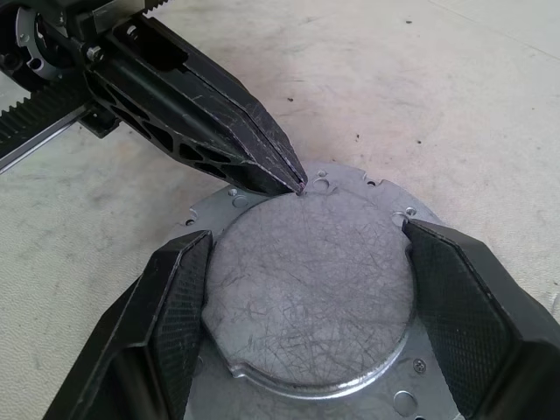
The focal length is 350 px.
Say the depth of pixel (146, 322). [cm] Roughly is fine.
6
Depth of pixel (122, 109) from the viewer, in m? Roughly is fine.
0.11
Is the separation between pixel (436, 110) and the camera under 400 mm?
Yes.
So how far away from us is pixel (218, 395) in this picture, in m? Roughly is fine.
0.08
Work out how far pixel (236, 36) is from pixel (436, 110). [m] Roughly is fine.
0.14
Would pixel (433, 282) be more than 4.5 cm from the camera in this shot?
Yes.
